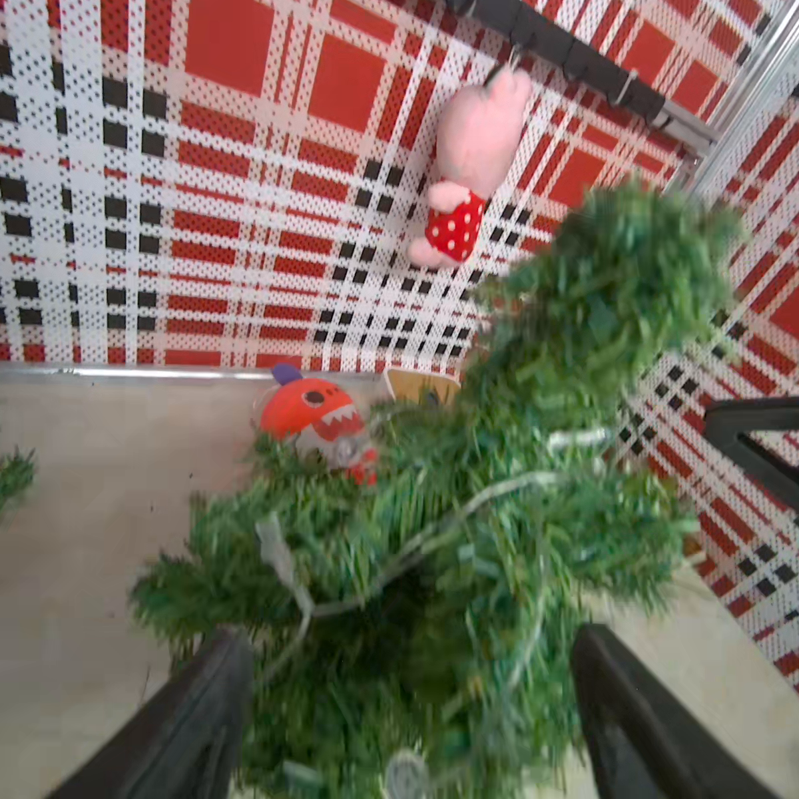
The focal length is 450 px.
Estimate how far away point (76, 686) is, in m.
0.31
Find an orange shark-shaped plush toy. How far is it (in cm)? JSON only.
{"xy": [311, 414], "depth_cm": 45.5}
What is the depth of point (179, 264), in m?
0.52
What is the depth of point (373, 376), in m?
0.74
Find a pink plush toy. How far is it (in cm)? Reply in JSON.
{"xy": [484, 114], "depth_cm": 44.3}
